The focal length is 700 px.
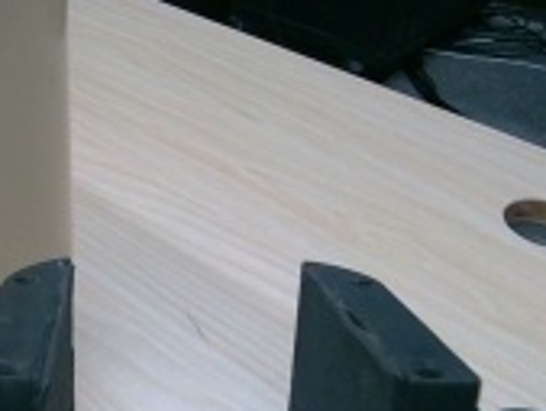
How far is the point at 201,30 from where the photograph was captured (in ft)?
2.220

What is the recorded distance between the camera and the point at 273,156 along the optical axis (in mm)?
511

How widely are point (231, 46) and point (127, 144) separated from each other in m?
0.188

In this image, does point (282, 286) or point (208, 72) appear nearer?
point (282, 286)

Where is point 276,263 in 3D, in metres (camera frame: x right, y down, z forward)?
(0.000, 0.034, 0.418)

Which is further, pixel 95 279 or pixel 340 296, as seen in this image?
pixel 95 279

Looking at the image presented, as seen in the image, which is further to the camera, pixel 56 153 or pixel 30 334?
pixel 56 153

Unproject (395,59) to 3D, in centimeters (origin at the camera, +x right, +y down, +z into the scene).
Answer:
(30.6, -37.7, 199.1)

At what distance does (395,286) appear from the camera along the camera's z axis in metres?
0.414

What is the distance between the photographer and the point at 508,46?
226.6 centimetres

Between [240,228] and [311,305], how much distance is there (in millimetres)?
345

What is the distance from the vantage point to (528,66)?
7.146ft

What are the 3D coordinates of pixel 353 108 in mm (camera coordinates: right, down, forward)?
(59, -74, 579)

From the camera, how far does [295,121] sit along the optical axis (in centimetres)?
55.3

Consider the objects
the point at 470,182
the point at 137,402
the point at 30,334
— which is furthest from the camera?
the point at 470,182

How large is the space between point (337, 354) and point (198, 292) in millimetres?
308

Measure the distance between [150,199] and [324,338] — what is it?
37.5 centimetres

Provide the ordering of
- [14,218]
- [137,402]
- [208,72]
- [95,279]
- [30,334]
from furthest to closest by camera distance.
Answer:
[208,72], [95,279], [137,402], [14,218], [30,334]

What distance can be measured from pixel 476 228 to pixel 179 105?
0.237m

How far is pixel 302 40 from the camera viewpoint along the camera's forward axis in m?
1.988

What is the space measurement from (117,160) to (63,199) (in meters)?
0.276

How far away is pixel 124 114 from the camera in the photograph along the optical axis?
0.540 m

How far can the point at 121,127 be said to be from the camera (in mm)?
523
